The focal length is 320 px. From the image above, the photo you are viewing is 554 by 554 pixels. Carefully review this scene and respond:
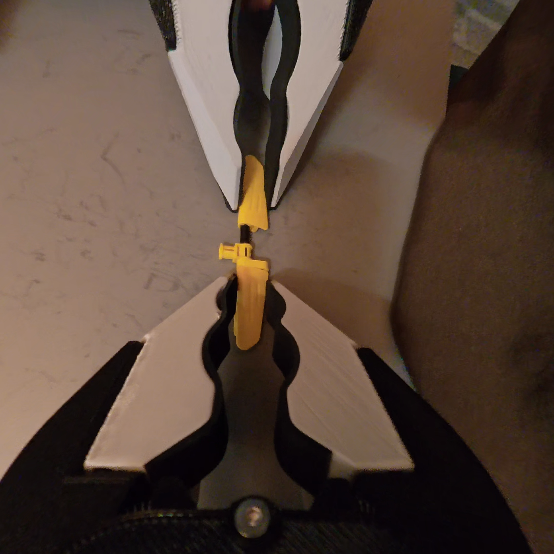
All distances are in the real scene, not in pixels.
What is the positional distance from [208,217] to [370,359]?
0.107 meters

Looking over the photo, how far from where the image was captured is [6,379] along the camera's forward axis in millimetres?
112

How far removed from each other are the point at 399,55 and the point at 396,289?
0.171 m

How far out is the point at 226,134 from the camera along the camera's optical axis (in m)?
0.138

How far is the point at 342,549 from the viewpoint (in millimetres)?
44

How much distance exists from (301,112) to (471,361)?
0.418 feet

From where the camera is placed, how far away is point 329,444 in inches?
2.54

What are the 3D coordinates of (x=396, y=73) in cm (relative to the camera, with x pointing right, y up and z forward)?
(7.8, 13.1, 23.8)

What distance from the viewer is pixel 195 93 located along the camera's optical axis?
5.08 inches

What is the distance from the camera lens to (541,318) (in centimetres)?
13.1

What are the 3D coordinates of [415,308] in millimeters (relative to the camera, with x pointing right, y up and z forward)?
(66, -17, 159)

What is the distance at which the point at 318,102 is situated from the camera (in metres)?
0.145

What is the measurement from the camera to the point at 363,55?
23.4 centimetres

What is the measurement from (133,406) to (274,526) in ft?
0.139

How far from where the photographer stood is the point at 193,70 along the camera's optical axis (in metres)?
0.125

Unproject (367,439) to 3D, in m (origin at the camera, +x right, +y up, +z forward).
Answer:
(0.019, -0.036, 0.066)

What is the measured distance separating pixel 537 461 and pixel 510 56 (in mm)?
205
